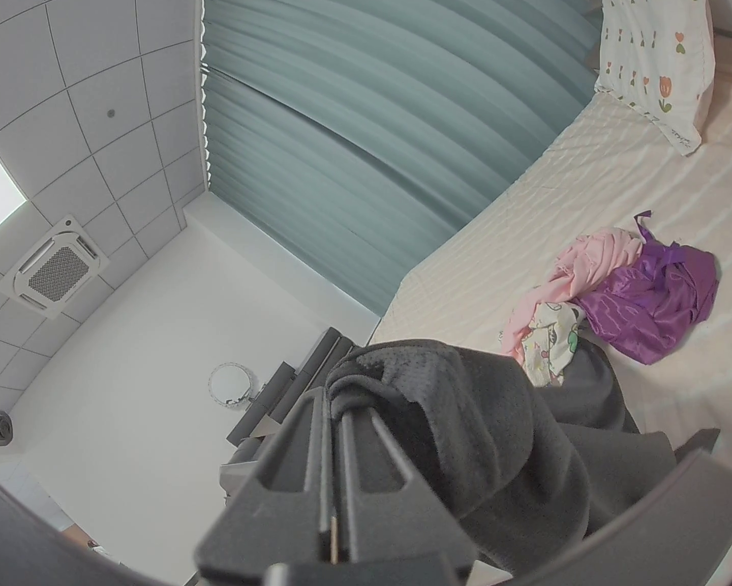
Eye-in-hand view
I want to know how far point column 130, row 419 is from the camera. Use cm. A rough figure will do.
213 cm

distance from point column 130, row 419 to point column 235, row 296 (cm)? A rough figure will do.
194 cm

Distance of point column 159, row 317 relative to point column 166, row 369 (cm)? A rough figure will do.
63 cm

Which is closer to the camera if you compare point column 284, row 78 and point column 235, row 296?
Point column 284, row 78

